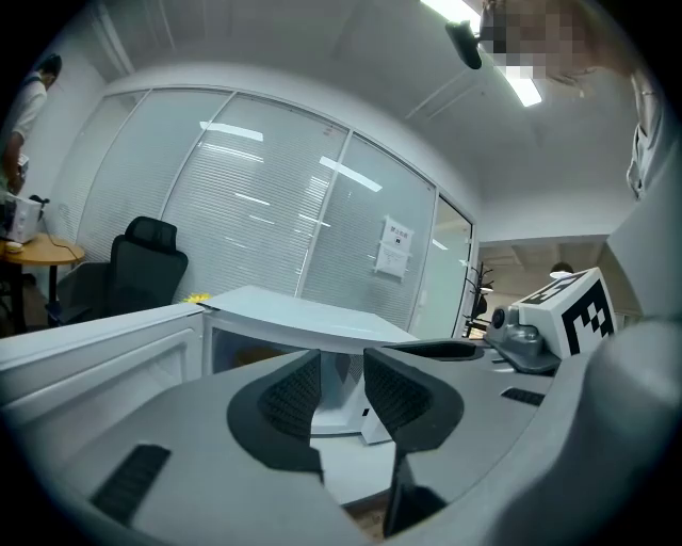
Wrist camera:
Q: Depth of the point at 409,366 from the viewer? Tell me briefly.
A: From the lens, the point at 409,366 is about 75 millimetres away.
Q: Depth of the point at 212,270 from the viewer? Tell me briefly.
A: From the lens, the point at 212,270 is about 844 millimetres away.
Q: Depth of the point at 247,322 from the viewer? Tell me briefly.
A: From the lens, the point at 247,322 is about 216 millimetres away.
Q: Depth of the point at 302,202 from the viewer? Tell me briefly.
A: From the lens, the point at 302,202 is about 1034 millimetres away.
